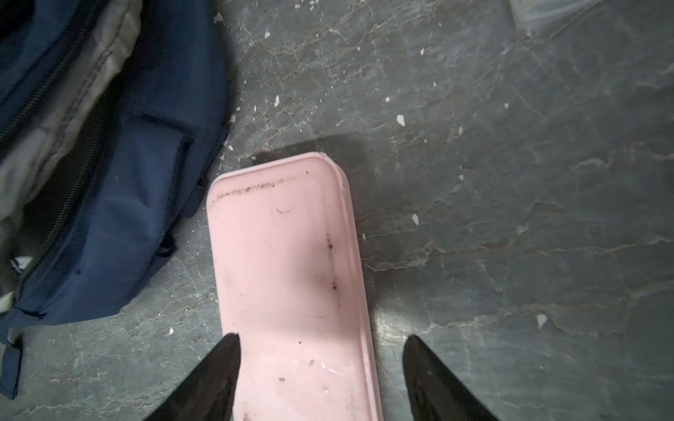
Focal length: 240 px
Should the arm shift up or down, in the image from its camera, to be aimed at the bag near (x=141, y=158)?

up

Should the arm shift up or down, in the image from its camera, to be aimed at the pink case near (x=282, y=225)?

up

Would the gripper still be short of the pink case near (x=282, y=225) after advancing 80 mm in the direction it points?

no

Where does the bag near (x=141, y=158) sit laterally compared with the fingertips in millimetres? Roughly is fine.

left by 112

